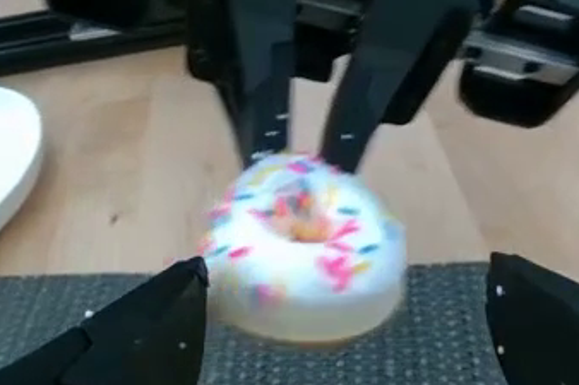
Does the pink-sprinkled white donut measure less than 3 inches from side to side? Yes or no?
Yes.
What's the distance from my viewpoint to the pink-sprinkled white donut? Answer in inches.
Depth: 4.0 inches.
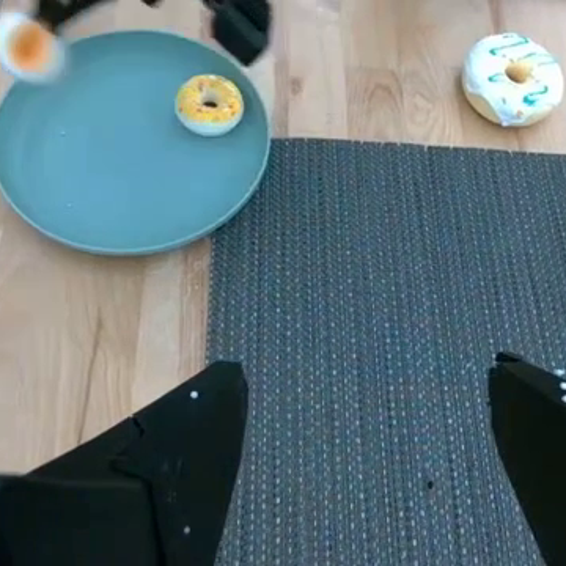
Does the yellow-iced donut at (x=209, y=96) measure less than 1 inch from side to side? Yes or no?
No.
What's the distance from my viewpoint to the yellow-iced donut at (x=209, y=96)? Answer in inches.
Depth: 14.4 inches.
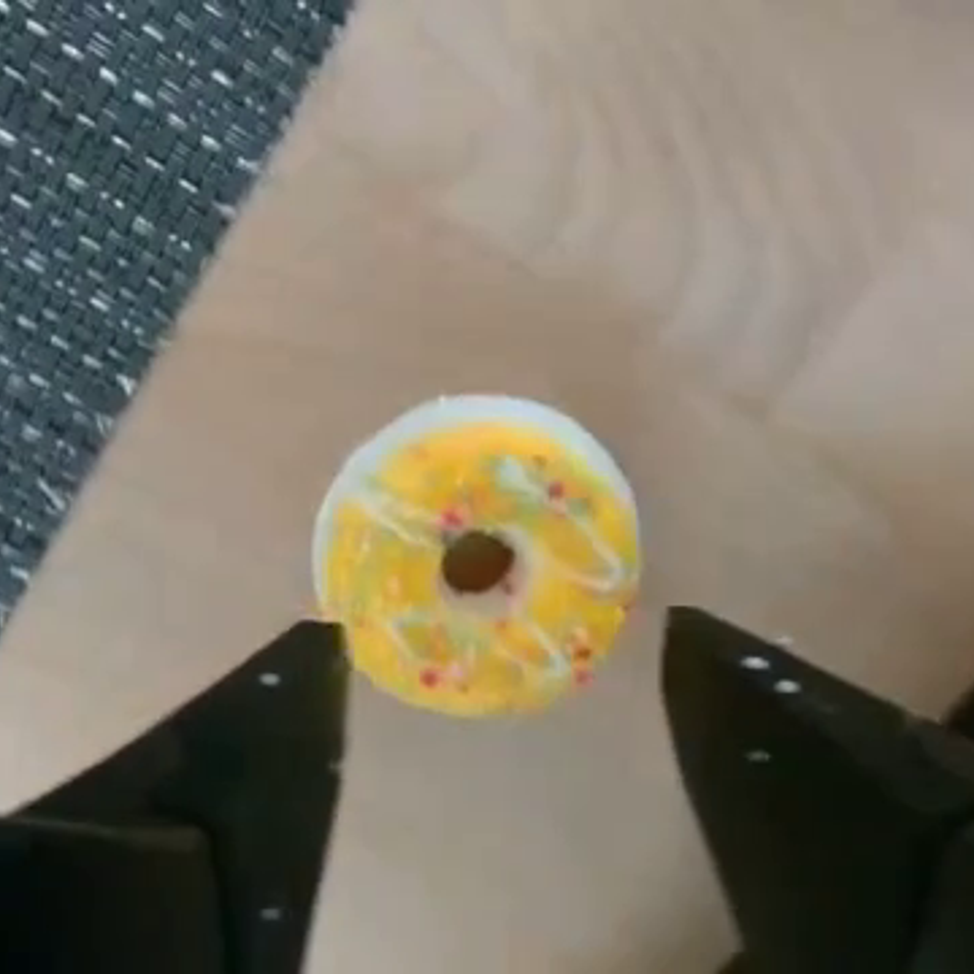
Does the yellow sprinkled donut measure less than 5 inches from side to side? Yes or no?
Yes.
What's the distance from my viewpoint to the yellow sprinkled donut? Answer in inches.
Depth: 5.1 inches.
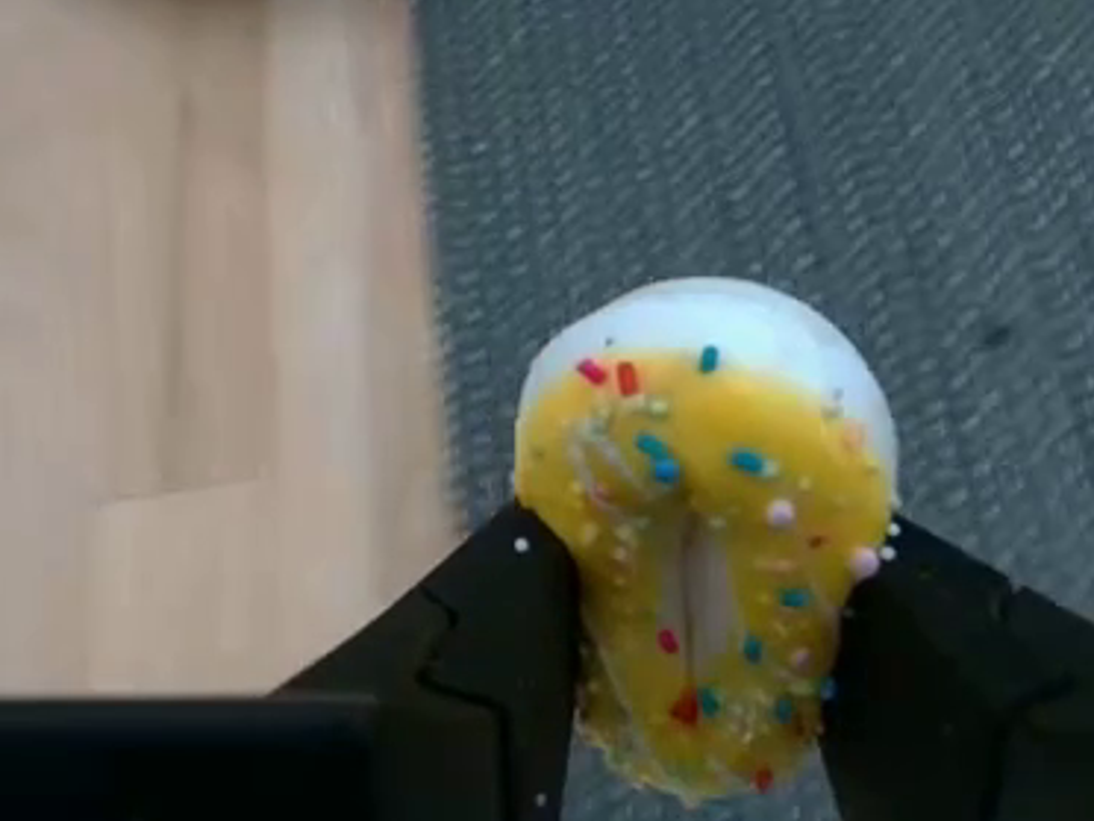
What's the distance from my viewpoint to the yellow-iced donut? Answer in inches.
Depth: 2.9 inches.
